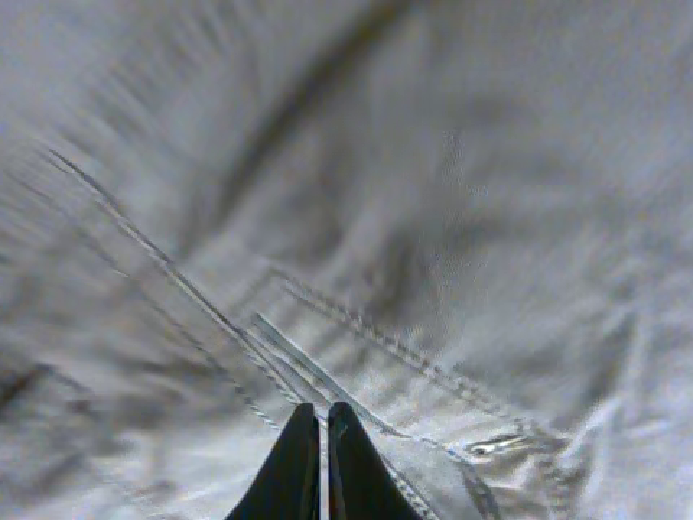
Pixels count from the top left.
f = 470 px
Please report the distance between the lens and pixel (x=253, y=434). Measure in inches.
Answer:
5.7 in, roughly.
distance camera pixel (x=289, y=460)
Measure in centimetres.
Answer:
Roughly 6.9 cm from the viewpoint.
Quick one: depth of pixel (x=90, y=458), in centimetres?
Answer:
14.1 cm.
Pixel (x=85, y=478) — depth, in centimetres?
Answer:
It's roughly 14.1 cm from the lens.
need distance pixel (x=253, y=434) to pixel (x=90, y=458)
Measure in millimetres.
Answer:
I get 51 mm.
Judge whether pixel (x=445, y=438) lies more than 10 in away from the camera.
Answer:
Nope.
